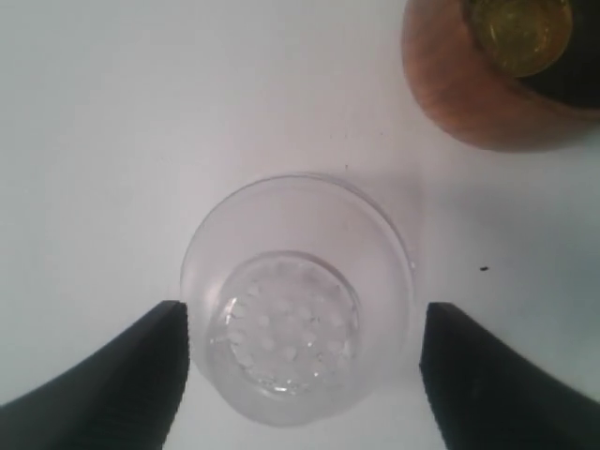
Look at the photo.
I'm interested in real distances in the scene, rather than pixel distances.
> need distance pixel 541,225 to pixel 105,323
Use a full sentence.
The distance separating pixel 541,225 and pixel 105,323 is roughly 18.7cm.
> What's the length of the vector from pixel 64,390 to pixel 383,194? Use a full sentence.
A string stretched from pixel 64,390 to pixel 383,194 would measure 14.3cm.
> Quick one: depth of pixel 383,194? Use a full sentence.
Pixel 383,194 lies at roughly 19.3cm from the camera.
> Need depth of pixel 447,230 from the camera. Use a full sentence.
As far as I can tell, pixel 447,230 is 19.1cm from the camera.
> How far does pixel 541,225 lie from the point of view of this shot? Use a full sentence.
In camera coordinates, pixel 541,225 has a depth of 18.9cm.
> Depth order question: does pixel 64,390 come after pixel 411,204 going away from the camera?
No.
